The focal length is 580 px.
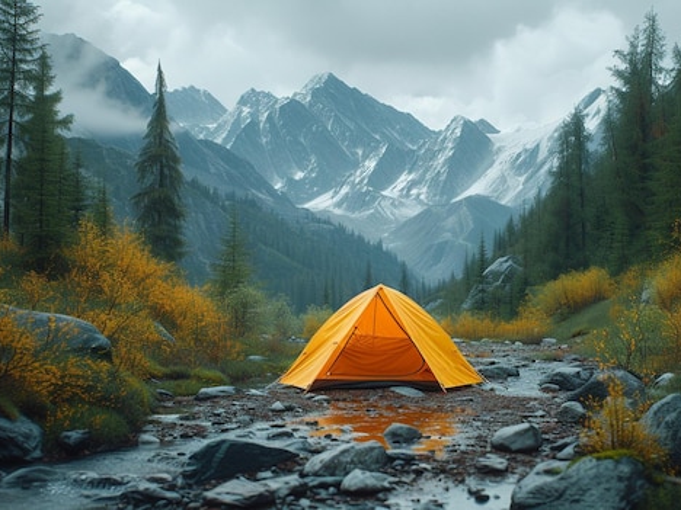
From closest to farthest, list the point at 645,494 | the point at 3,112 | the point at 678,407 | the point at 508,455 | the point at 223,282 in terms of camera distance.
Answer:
the point at 645,494 → the point at 678,407 → the point at 508,455 → the point at 3,112 → the point at 223,282

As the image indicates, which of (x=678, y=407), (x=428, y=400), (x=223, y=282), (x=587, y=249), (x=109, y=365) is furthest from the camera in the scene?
(x=587, y=249)

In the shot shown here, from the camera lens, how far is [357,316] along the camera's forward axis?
16.2 m

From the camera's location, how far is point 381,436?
10606 mm

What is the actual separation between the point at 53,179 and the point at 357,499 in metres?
24.1

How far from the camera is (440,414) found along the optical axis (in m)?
12.8

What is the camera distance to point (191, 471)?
8180 mm

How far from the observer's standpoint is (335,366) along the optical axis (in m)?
16.5

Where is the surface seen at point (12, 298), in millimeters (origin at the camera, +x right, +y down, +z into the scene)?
(-8037, 1073, 14790)

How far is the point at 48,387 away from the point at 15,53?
25522 millimetres

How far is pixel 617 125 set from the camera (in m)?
45.4

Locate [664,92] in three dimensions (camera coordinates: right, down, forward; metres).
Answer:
(25.07, -12.62, 43.68)

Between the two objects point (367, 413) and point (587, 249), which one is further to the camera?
point (587, 249)

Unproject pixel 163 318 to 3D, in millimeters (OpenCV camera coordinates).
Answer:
(-6915, 2516, 23301)

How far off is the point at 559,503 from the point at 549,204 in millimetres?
56076

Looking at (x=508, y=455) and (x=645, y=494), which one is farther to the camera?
(x=508, y=455)

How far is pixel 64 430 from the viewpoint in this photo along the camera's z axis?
9.59m

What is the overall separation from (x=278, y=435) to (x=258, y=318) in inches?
772

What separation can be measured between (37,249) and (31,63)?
34.7 ft

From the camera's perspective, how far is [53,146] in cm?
2864

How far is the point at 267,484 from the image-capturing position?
754 cm

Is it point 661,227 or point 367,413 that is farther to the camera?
point 661,227

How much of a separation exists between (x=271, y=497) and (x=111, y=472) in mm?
2789
